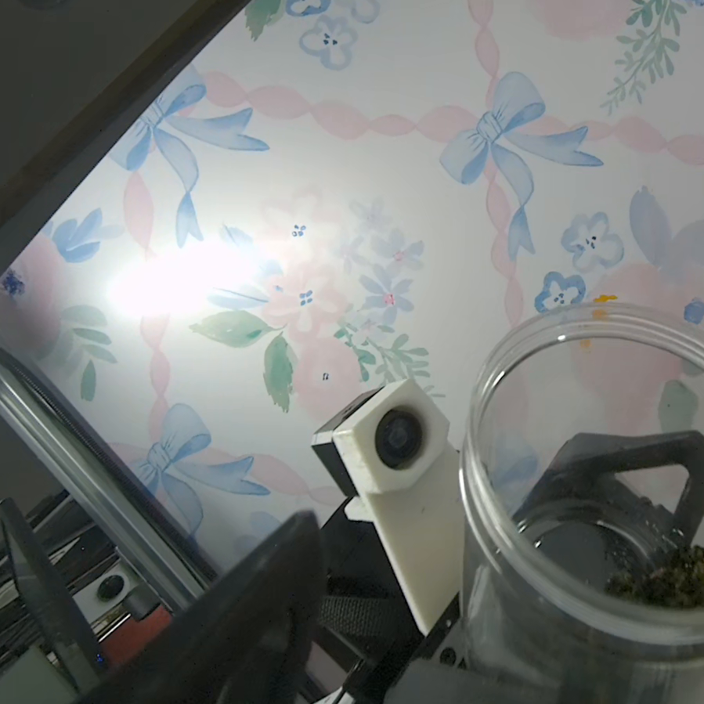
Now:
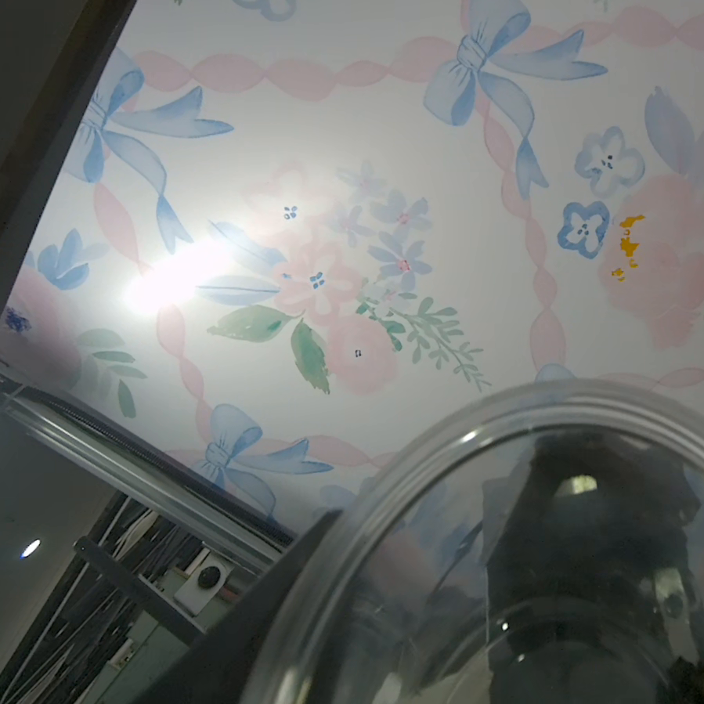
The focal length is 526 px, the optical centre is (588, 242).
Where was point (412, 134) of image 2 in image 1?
[423, 183]
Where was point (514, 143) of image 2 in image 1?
[511, 209]
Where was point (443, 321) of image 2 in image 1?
[413, 360]
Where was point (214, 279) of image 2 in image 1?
[212, 280]
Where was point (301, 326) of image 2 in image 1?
[279, 340]
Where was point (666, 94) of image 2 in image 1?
[651, 193]
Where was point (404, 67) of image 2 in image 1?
[429, 127]
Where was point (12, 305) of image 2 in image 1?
[15, 268]
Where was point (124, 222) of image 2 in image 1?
[146, 210]
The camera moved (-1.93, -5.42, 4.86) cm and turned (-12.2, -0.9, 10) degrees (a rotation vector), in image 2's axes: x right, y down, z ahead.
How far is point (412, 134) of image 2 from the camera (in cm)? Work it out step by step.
Match in image 1: (423, 183)
Lens distortion: small, but non-square pixels can throw off triangulation
Estimated depth ≈ 54.6 cm
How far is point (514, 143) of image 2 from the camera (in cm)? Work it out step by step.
Match in image 1: (511, 209)
Lens distortion: small, but non-square pixels can throw off triangulation
Estimated depth ≈ 55.8 cm
